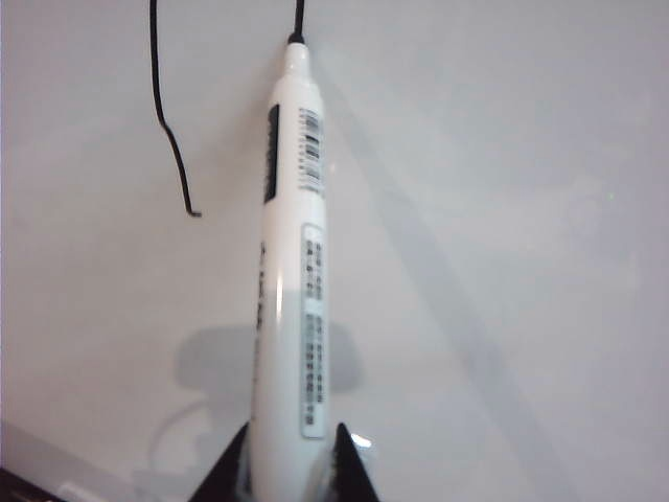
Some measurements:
Input: Is the surface at [88, 439] nearer to the camera than the surface at [291, 446], or the other way round?
A. the surface at [291, 446]
B. the surface at [88, 439]
Output: A. the surface at [291, 446]
Input: How far does the surface at [13, 365] lie from the point of view of this shot?
A. 353mm
B. 1560mm
C. 742mm
Output: A. 353mm
Input: How far does the camera sit from the surface at [47, 474]?
A. 389mm
B. 784mm
C. 193mm
D. 1580mm
Output: A. 389mm
Input: What's the depth of the surface at [18, 348] in this frame?
A. 351mm
B. 217mm
Output: A. 351mm
